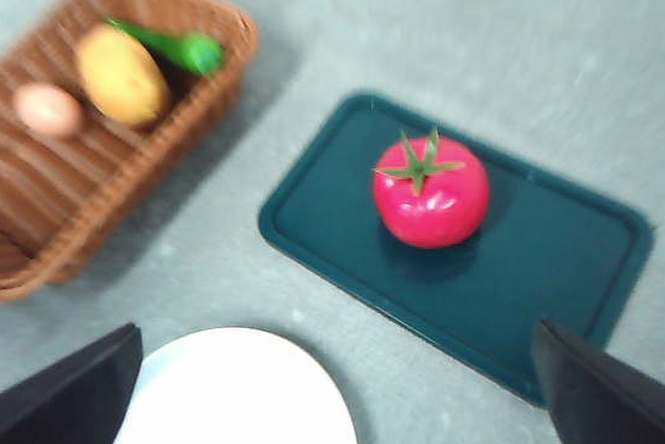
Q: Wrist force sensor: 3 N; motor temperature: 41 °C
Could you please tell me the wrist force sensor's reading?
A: The wrist force sensor reads 3 N.
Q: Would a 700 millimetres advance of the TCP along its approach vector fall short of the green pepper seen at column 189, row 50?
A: No.
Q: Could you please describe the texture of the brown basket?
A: The brown basket has a woven, wicker-like texture.
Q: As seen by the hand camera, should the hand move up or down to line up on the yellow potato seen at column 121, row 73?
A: up
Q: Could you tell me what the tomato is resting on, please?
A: A dark teal tray
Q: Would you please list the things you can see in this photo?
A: I can see a wicker basket holding an egg, a yellow potato-like item and a green pepper, plus a tomato on a dark tray, a white round plate and two dark gripper fingers, all over a grey surface.
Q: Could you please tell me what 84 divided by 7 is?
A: It is 12
